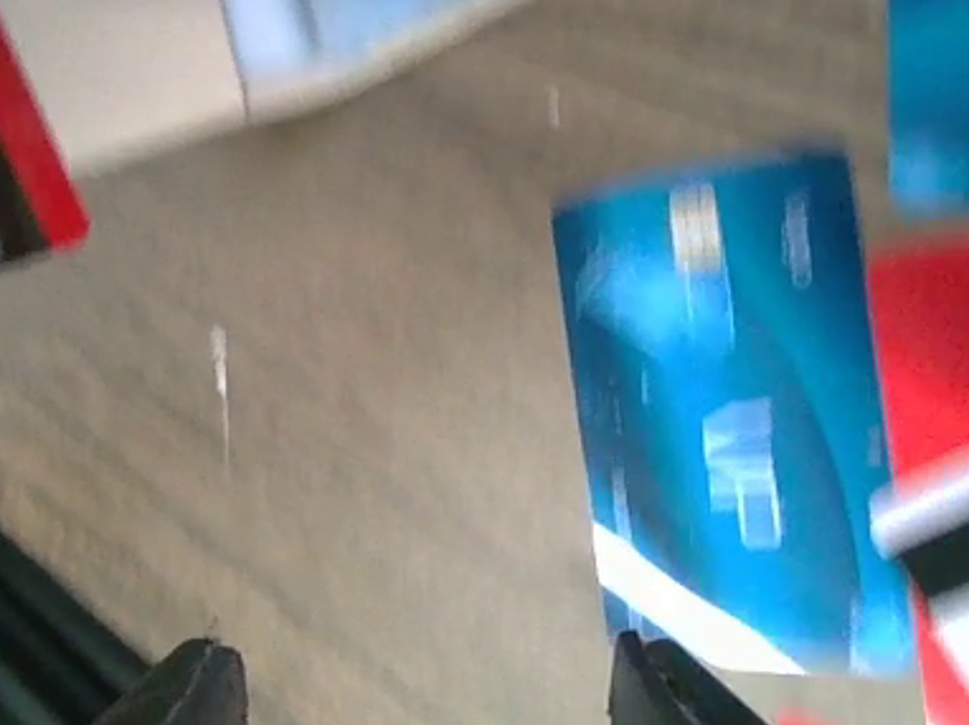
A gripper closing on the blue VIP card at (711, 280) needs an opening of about 5cm.
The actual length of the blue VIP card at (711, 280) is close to 9cm.
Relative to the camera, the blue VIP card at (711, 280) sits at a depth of 17cm.
